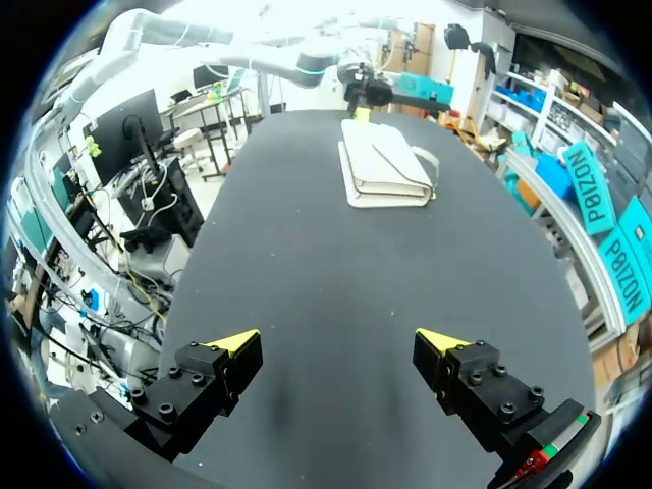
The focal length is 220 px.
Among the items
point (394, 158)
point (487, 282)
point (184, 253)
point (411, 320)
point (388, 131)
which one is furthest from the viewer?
point (184, 253)

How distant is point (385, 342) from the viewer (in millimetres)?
205

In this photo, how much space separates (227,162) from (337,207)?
80.69 inches

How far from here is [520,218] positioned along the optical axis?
1.171ft

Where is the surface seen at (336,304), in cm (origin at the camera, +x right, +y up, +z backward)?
(-0.1, -5.5, -23.1)

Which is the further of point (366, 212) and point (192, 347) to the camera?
point (366, 212)

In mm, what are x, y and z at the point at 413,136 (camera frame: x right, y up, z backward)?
(232, 360, -564)

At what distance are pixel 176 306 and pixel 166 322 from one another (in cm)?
2.7

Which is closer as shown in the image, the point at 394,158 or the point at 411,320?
the point at 411,320

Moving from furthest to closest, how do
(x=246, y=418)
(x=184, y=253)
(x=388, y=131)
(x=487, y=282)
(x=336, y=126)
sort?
(x=184, y=253) > (x=336, y=126) > (x=388, y=131) > (x=487, y=282) > (x=246, y=418)

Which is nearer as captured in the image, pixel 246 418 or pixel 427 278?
pixel 246 418

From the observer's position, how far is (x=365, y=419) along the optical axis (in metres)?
0.16

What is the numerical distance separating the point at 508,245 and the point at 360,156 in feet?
1.01

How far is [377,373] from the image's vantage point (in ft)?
0.61

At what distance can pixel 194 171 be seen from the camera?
1.92 metres

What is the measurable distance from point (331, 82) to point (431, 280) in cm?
296.8

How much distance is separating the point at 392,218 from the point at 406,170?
82 mm

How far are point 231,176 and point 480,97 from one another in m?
3.80

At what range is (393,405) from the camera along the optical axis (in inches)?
6.46

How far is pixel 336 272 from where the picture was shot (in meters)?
0.26

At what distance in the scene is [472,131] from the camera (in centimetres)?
264.5

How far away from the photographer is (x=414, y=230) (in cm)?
30.6

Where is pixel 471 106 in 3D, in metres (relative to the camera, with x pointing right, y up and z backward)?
(2.141, 2.353, -2.362)
